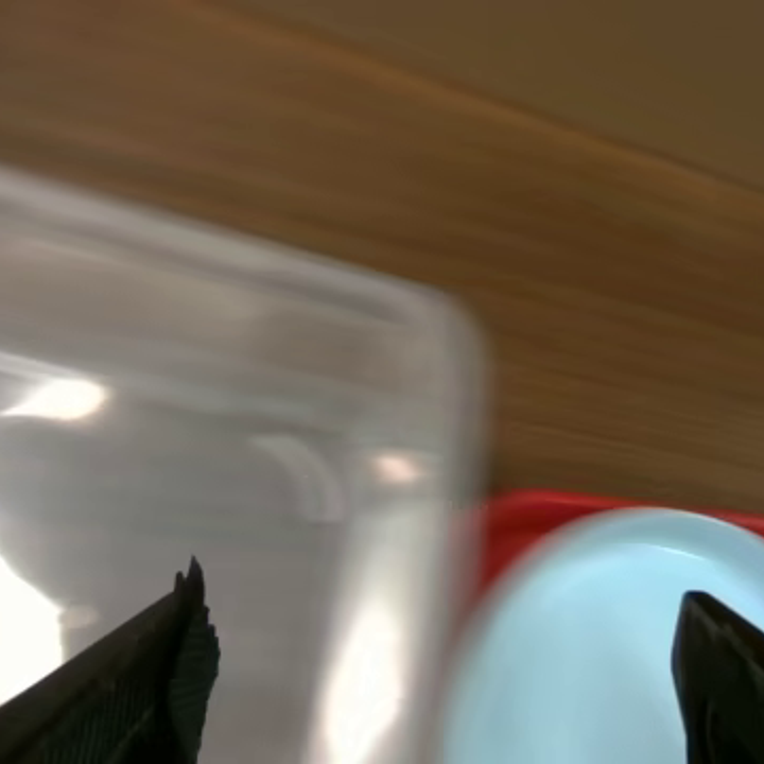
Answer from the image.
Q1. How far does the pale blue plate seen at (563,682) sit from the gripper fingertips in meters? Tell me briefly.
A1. 0.182 m from the fingertips.

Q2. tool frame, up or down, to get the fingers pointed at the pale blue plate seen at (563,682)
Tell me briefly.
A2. It's down in the gripper's frame.

